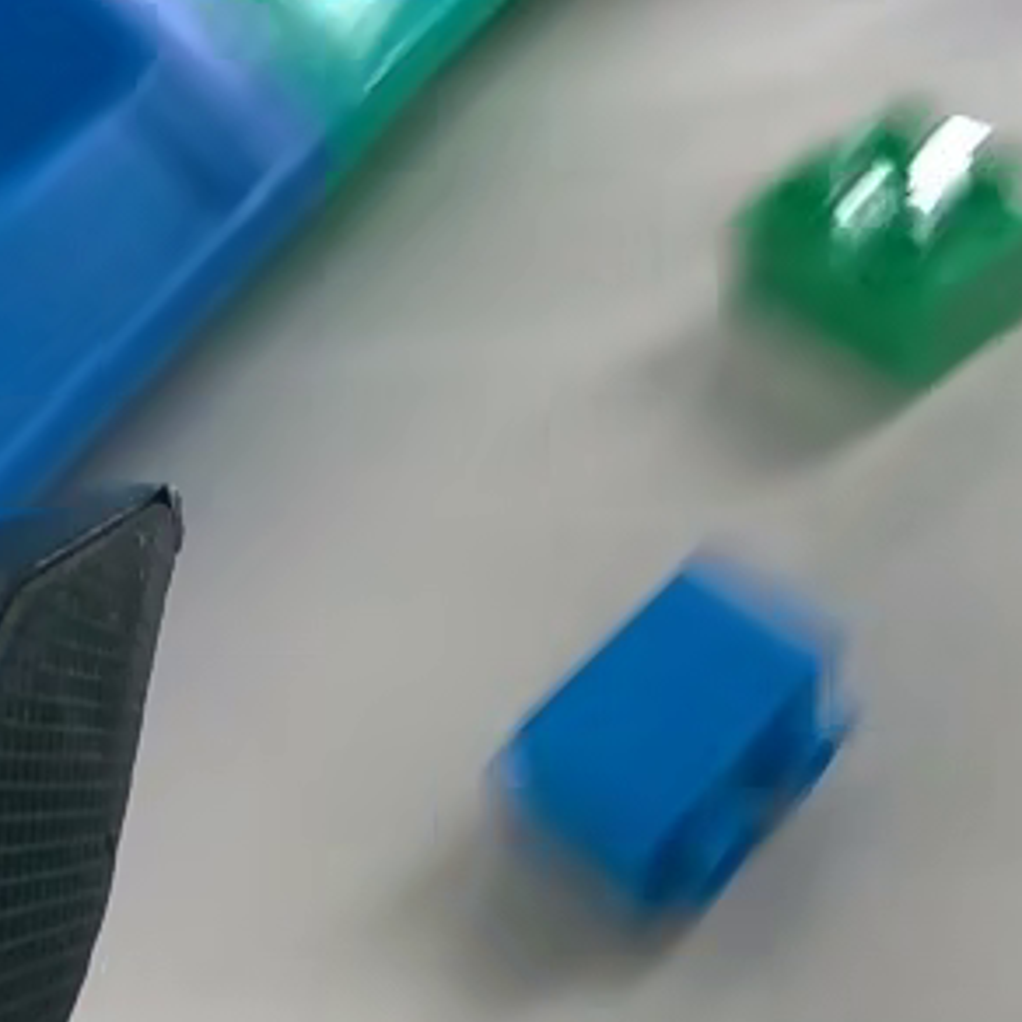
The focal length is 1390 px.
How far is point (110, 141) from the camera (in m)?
0.17
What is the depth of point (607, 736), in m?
0.14
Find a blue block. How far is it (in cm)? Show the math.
Location: (677, 736)
Edge pixels: (570, 865), (796, 607)
Apparent size = sqrt((796 - 570)^2 + (865 - 607)^2) = 343 px
True size ≈ 3.6 cm
Depth = focal length * true size / apparent size = 1390 * 3.6 / 343 = 14.6 cm
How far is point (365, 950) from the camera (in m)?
0.14
